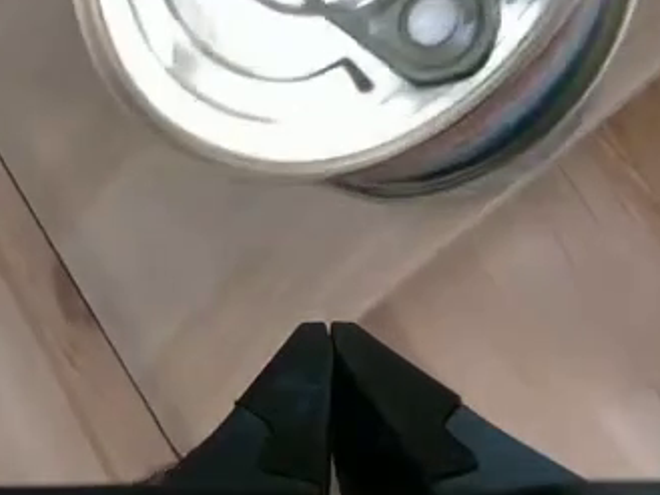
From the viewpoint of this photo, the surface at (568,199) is 20.1 centimeters away.
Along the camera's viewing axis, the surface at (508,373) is 20.9 centimeters out.
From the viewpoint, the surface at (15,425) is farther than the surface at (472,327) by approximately 8.4 centimeters.
